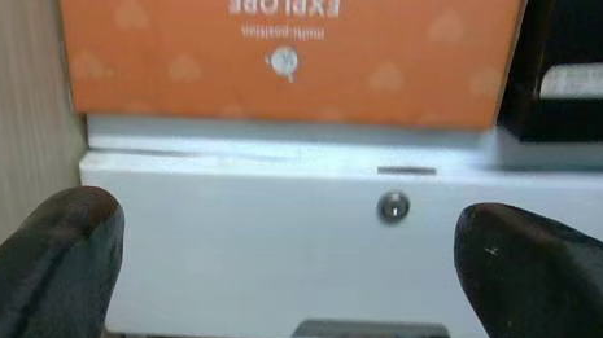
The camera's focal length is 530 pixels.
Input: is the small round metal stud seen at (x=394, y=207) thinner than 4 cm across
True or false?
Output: true
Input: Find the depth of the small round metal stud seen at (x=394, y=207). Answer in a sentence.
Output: By my estimate, the small round metal stud seen at (x=394, y=207) is 35.4 cm from the camera.
